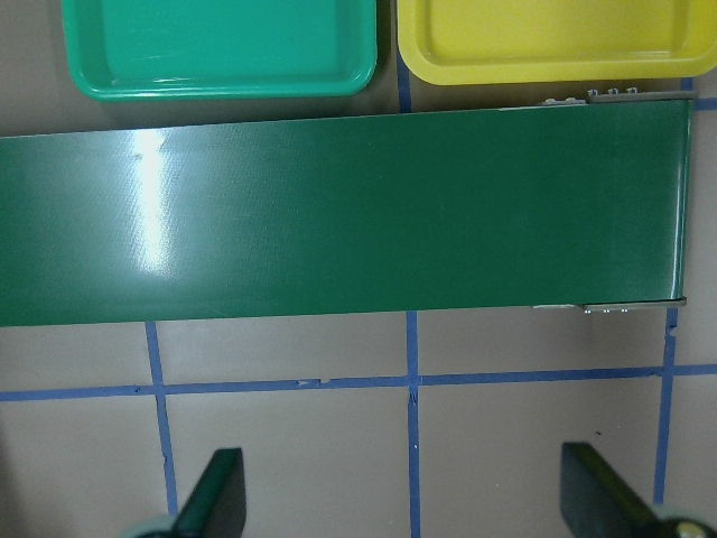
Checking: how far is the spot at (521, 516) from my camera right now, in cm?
51.9
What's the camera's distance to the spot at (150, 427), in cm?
51.2
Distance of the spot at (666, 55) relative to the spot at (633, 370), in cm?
27.8
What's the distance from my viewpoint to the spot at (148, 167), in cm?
39.4
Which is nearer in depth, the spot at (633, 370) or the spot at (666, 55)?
spot at (666, 55)
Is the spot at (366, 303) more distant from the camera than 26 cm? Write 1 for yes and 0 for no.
1
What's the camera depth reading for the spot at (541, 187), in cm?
38.7
